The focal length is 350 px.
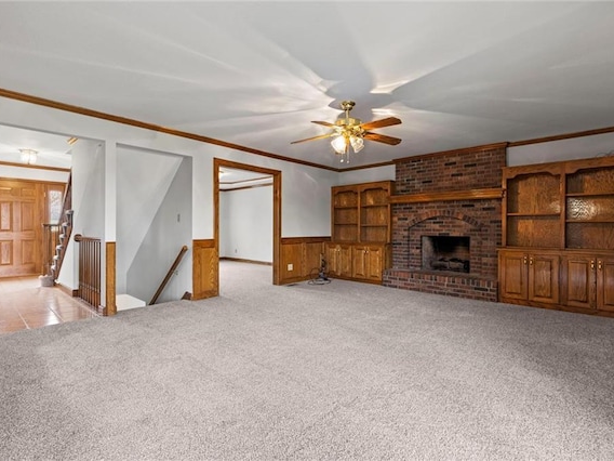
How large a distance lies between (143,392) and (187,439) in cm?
69

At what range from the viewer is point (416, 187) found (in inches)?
261

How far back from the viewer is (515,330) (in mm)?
3792

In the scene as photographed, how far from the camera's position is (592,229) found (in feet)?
16.1

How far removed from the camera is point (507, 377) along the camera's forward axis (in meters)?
2.60

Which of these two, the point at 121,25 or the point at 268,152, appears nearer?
the point at 121,25

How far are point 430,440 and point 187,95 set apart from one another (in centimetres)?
363

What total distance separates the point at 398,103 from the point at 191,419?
3.48m

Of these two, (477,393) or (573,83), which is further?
(573,83)

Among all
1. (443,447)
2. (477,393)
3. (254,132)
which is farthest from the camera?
(254,132)

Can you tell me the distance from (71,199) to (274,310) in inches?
168

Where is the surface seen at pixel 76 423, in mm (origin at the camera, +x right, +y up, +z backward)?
(-1314, -1098, -1963)

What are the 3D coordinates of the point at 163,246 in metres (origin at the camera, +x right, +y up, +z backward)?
(-2.50, -0.27, -6.02)

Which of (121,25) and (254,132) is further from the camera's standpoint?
(254,132)

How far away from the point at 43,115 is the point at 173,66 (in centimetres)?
192

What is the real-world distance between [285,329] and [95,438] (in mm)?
2141

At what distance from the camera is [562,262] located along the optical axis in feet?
15.5

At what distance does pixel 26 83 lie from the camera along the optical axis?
3329 mm

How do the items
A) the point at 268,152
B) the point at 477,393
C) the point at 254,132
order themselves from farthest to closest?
the point at 268,152
the point at 254,132
the point at 477,393

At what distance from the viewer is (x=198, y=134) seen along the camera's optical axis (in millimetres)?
5152

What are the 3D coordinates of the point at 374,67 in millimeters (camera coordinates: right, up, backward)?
(576, 1389, -2971)

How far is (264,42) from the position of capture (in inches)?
102

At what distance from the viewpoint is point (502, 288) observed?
206 inches
